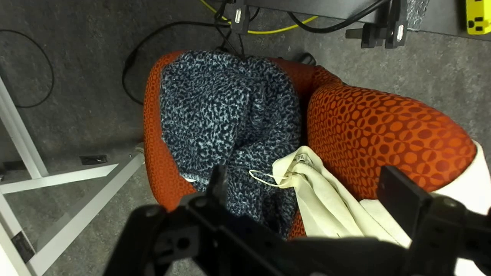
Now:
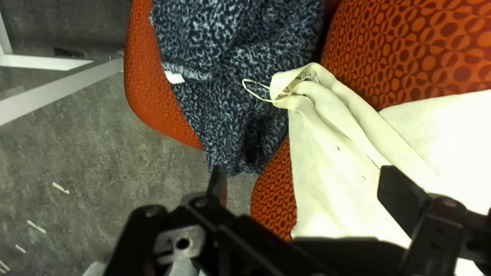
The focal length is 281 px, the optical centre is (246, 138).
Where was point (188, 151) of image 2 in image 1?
hidden
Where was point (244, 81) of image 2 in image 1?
[250, 171]
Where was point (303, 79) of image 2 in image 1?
[298, 160]
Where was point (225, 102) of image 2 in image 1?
[240, 193]
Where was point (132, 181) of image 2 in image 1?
hidden
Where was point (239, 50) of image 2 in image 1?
[240, 152]
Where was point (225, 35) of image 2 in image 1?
[226, 147]
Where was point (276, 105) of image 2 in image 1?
[282, 187]
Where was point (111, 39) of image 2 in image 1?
[127, 137]
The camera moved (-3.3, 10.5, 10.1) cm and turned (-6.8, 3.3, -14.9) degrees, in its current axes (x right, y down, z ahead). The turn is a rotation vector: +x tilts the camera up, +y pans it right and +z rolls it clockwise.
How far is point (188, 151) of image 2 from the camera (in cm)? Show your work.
In image 1: hidden, so can't triangulate
Depth by eye: about 142.5 cm
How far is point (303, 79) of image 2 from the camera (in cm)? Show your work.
In image 1: (298, 160)
Lens distortion: small
Corrected for the turn = (298, 160) rotated by (6.8, -3.3, 14.9) degrees = (278, 137)
Disparity in y = 137 - 79 = 58 px
Pixels from centre = 137 - 138 = -1 px
Depth = (focal length * move down - pixels from centre * move ahead) / disparity = (281 * 10.5 - (-1) * 10.1) / 58 = (2950.5 - (-10.1)) / 58 = 2960.6 / 58 = 51.0 cm
